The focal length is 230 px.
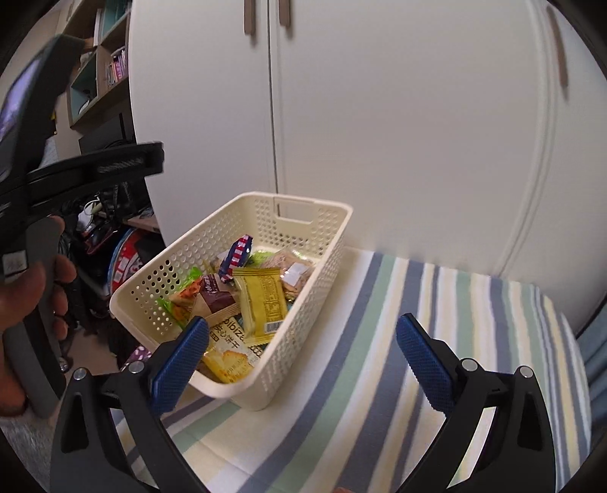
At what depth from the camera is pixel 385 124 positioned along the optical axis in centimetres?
28.2

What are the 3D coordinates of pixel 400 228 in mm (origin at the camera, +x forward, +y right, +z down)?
(364, 162, -37)

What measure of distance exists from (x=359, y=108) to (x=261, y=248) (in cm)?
29.1

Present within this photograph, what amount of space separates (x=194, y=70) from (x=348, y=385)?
569 mm

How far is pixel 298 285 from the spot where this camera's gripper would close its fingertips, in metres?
0.121

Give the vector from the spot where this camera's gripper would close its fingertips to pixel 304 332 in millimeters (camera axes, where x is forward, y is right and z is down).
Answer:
(124, 1, 57)

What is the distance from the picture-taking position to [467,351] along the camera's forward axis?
0.236 m

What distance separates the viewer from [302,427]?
18.6 centimetres

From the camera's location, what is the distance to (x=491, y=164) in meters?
0.241

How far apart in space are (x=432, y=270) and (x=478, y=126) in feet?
0.824

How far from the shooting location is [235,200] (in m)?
0.365

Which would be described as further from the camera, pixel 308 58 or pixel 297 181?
pixel 297 181

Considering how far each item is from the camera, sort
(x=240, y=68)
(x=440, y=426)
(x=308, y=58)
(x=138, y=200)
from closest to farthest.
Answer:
(x=440, y=426)
(x=308, y=58)
(x=240, y=68)
(x=138, y=200)

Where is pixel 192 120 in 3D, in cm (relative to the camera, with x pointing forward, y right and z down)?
(38.5, -22.5, -26.4)

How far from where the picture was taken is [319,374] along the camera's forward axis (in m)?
0.237

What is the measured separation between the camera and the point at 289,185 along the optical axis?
15.72 inches

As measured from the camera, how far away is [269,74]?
290mm

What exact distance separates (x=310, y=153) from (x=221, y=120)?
18.4 centimetres

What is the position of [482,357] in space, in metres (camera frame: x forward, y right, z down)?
(0.223, 0.245, 0.146)

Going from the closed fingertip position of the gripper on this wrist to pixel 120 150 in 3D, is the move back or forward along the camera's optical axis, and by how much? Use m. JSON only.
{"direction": "back", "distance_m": 0.041}

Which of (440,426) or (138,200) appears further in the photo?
(138,200)

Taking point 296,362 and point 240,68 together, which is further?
point 240,68

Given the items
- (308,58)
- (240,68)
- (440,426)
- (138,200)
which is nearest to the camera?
(440,426)

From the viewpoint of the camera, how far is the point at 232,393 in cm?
12.8

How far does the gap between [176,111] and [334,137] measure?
0.351 meters

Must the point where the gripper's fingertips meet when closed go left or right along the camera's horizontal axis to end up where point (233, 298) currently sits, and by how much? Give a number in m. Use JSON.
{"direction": "left", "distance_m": 0.070}

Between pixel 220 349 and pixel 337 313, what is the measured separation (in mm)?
171
